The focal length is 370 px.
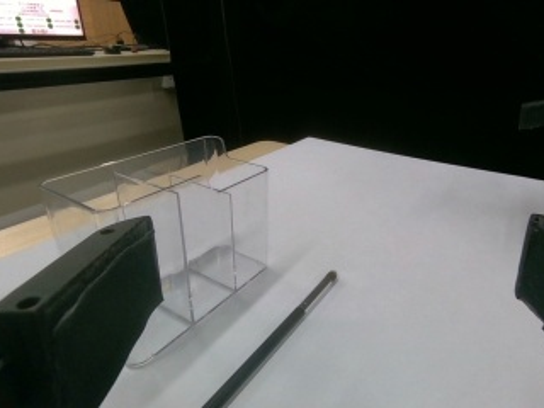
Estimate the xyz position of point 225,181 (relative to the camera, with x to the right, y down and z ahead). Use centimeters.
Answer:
(-3.6, -1.8, 29.4)

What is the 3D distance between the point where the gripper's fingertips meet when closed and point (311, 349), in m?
0.142

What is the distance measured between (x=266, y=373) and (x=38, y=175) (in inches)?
59.34

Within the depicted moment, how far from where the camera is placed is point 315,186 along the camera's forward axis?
458 millimetres

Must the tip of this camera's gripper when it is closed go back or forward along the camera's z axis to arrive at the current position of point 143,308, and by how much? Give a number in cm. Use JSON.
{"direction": "back", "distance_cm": 2.8}

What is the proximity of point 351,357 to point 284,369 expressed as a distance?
0.041 m

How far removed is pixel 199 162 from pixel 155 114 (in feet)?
5.297

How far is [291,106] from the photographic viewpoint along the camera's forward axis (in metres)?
1.434

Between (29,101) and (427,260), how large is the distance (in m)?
1.487

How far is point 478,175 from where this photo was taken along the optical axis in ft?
1.604

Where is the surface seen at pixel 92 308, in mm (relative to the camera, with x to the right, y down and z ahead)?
(-32, 19, 68)

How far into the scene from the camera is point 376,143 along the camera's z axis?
1.256 meters

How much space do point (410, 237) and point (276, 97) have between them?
1210 mm

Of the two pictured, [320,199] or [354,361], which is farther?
[320,199]

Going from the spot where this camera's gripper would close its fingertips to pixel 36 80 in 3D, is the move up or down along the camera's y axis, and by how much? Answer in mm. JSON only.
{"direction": "up", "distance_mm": 334}

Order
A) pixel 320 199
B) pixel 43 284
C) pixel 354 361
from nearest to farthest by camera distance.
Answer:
pixel 43 284 < pixel 354 361 < pixel 320 199

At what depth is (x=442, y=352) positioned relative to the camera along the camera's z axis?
0.730 ft

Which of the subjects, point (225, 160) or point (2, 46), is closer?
point (225, 160)

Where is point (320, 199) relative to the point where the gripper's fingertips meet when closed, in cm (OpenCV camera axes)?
(3.8, -1.2, 31.2)

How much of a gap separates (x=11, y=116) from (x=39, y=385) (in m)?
1.552

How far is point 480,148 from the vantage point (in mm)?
1048

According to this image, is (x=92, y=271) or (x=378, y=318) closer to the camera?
(x=92, y=271)

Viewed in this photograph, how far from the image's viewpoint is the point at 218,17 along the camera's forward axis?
4.571 ft

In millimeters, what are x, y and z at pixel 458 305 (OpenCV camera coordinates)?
(137, 75, 261)

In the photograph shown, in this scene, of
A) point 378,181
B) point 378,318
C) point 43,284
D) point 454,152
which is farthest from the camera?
point 454,152

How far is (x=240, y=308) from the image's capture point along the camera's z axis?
0.263 metres

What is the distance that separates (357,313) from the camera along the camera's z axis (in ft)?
0.839
